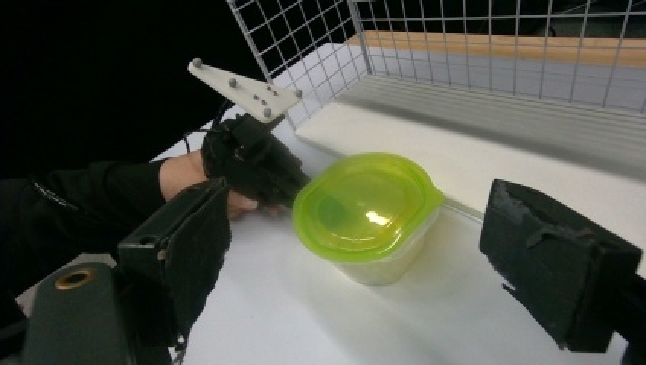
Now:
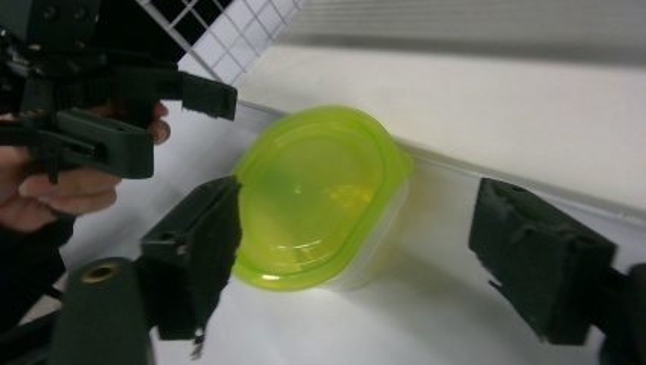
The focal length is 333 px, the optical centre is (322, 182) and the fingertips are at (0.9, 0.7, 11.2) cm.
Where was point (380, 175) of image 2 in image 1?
[419, 203]
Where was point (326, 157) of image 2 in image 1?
[379, 187]
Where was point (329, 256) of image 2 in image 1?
[368, 249]
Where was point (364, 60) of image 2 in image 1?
[408, 128]
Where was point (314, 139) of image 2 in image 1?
[372, 173]
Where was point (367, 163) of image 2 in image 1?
[409, 196]
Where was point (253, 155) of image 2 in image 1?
[325, 177]
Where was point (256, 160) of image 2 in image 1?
[327, 180]
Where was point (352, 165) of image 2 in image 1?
[398, 194]
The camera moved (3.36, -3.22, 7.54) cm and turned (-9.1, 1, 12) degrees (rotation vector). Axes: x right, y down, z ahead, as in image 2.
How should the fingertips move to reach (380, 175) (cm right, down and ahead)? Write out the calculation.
Same point in image 1: (419, 203)
Lens distortion: small
Without the rotation = (419, 203) rotated by (9.1, -1, -12) degrees = (410, 130)
Parallax in y = 130 − 175 = -45 px
Pixels from centre = 130 − 182 = -52 px
Depth = (focal length × move down − pixels from centre × move ahead) / parallax = (333 × (-3.22) − (-52) × 7.54) / (-45) = (-1072.26 − (-392.08)) / (-45) = -680.18 / (-45) = 15.1 cm
Right of the camera = (x − centre x) × depth / focal length = (380 − 322) × 15.1 / 333 = 2.6 cm
Down from the camera = (y − centre y) × depth / focal length = (175 − 182) × 15.1 / 333 = -0.3 cm
Offset = (right, down, depth) − fingertips = (2.6, -0.3, 15.1) − (0.9, 0.7, 11.2) = (1.7, -1.0, 3.9) cm
Between the fingers? no
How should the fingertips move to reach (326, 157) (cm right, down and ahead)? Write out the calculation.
Same point in image 1: (379, 187)
Lens distortion: small
Without the rotation = (379, 187) rotated by (9.1, -1, -12) degrees = (368, 123)
Parallax in x = 368 − 326 = 42 px
Pixels from centre = 368 − 322 = 46 px
Depth = (focal length × move right − pixels from centre × move ahead) / parallax = (333 × 3.36 − 46 × 7.54) / 42 = (1118.88 − 346.84) / 42 = 772.04 / 42 = 18.4 cm
Right of the camera = (x − centre x) × depth / focal length = (326 − 322) × 18.4 / 333 = 0.2 cm
Down from the camera = (y − centre y) × depth / focal length = (157 − 182) × 18.4 / 333 = -1.4 cm
Offset = (right, down, depth) − fingertips = (0.2, -1.4, 18.4) − (0.9, 0.7, 11.2) = (-0.7, -2.1, 7.2) cm
Between the fingers? no
